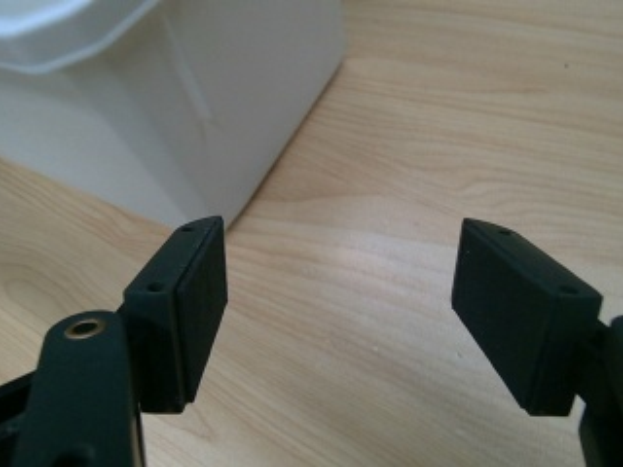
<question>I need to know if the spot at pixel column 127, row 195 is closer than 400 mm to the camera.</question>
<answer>Yes.</answer>
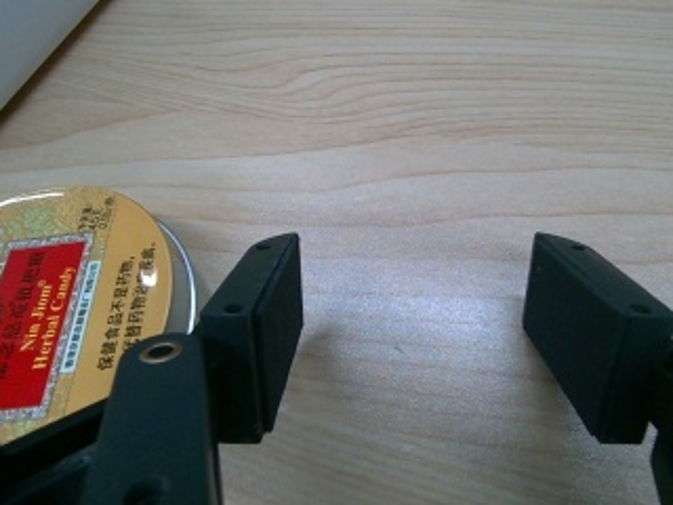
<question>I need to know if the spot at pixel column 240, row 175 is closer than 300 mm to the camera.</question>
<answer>Yes.</answer>
